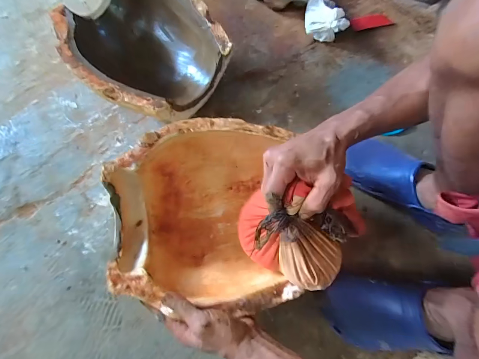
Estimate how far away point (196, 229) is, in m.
0.368
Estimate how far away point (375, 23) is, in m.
0.729
